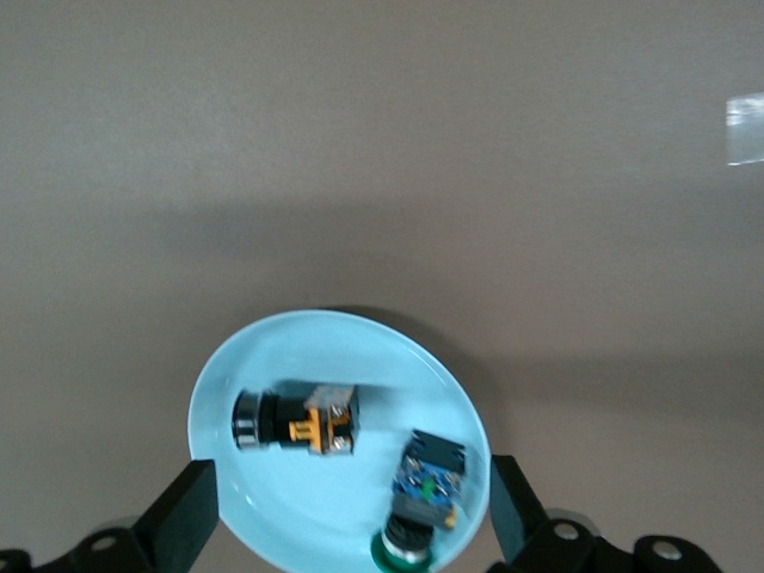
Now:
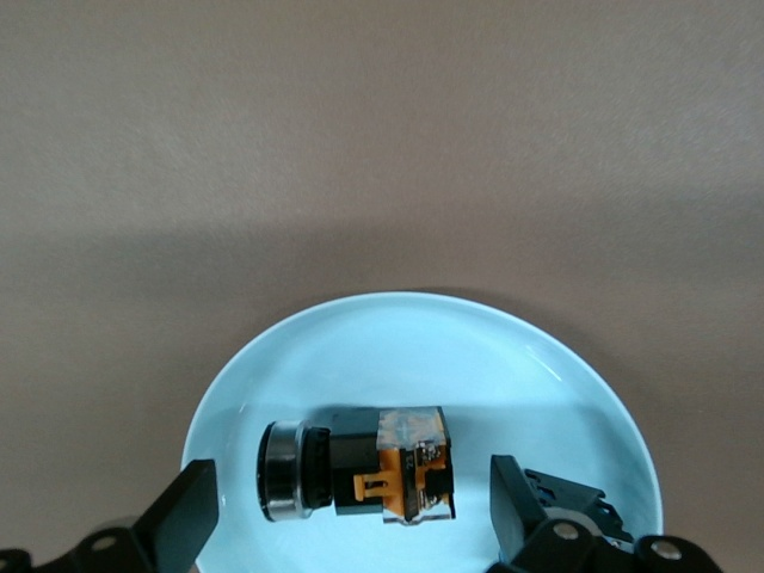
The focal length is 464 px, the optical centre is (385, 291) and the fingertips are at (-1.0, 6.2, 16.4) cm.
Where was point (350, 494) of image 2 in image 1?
[288, 435]
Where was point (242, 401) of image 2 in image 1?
[229, 373]
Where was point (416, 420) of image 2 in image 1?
[337, 392]
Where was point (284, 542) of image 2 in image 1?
[251, 466]
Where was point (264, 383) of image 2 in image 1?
[243, 362]
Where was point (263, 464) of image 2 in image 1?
[235, 415]
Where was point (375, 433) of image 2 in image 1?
[306, 399]
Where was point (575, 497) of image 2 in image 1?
[440, 448]
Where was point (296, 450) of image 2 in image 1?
[256, 407]
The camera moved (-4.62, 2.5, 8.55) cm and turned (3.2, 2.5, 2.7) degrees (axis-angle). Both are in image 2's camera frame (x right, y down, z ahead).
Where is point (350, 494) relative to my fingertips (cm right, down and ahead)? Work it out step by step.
Same point in image 1: (288, 435)
Lens distortion: small
Corrected for the turn = (288, 435) rotated by (-3.2, -2.5, -2.7) degrees = (272, 471)
Disparity in x = 272 - 350 = -78 px
Pixels from centre = 272 - 385 = -113 px
Depth = (focal length * move right - pixels from centre * move ahead) / disparity = (464 * (-4.62) - (-113) * 8.55) / (-78) = (-2143.68 - (-966.15)) / (-78) = -1177.53 / (-78) = 15.1 cm
Right of the camera = (x - centre x) * depth / focal length = (350 - 385) * 15.1 / 464 = -1.1 cm
Down from the camera = (y - centre y) * depth / focal length = (494 - 291) * 15.1 / 464 = 6.6 cm
Offset = (right, down, depth) - fingertips = (-1.1, 6.6, 15.1) - (-1.0, 6.2, 16.4) = (-0.1, 0.4, -1.3) cm
Would closing now pinch that exact spot? yes
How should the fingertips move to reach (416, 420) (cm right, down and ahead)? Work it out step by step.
Same point in image 1: (337, 392)
Lens distortion: small
Corrected for the turn = (337, 392) rotated by (-3.2, -2.5, -2.7) degrees = (321, 423)
Disparity in x = 321 - 416 = -95 px
Pixels from centre = 321 - 385 = -64 px
Depth = (focal length * move right - pixels from centre * move ahead) / disparity = (464 * (-4.62) - (-64) * 8.55) / (-95) = (-2143.68 - (-547.2)) / (-95) = -1596.48 / (-95) = 16.8 cm
Right of the camera = (x - centre x) * depth / focal length = (416 - 385) * 16.8 / 464 = 1.1 cm
Down from the camera = (y - centre y) * depth / focal length = (420 - 291) * 16.8 / 464 = 4.7 cm
Offset = (right, down, depth) - fingertips = (1.1, 4.7, 16.8) - (-1.0, 6.2, 16.4) = (2.1, -1.5, 0.4) cm
Would closing now pinch that exact spot? maybe
